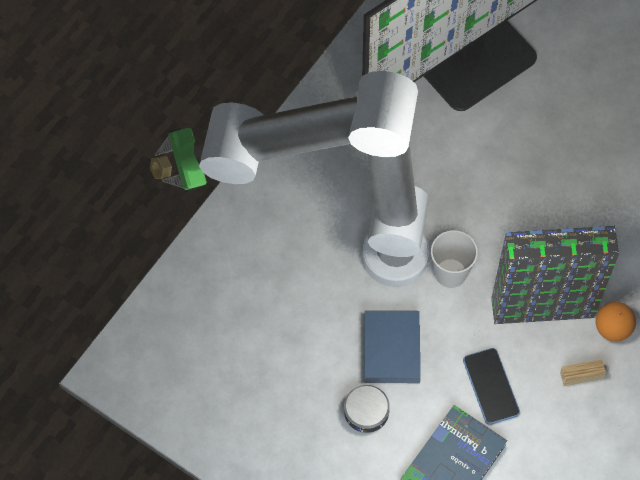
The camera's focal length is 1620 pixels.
Using depth, how far is the box at pixel (553, 274) from the phone at pixel (491, 386) (m)?
0.28
From the can at pixel (366, 408), how far is the surface at (315, 332) (m)?
0.19
what is distance of the can at pixel (366, 408) to the camera
Give it in m.
2.99
Estimate, in the real 3D scene, the distance from the block at pixel (582, 372) to the surface at (61, 376). Give it in m.
1.50
What's the distance from my viewpoint to the surface at (364, 9) (m)?
3.39
Compute the depth of the box at pixel (553, 274) in camera coordinates. Give it in m.
2.89
